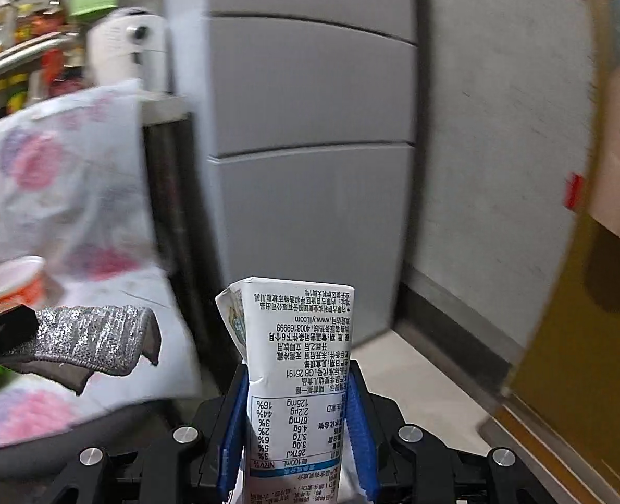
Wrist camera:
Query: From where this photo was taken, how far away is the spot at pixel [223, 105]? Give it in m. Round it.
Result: It's about 0.50 m away.
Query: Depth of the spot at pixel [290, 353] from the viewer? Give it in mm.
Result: Around 98 mm.
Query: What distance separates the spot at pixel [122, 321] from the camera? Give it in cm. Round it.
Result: I'd estimate 14 cm.
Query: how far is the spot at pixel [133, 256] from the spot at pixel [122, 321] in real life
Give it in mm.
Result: It's about 450 mm.
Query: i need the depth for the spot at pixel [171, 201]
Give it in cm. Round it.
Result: Maybe 67 cm.
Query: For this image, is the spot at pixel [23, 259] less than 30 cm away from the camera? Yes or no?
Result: no
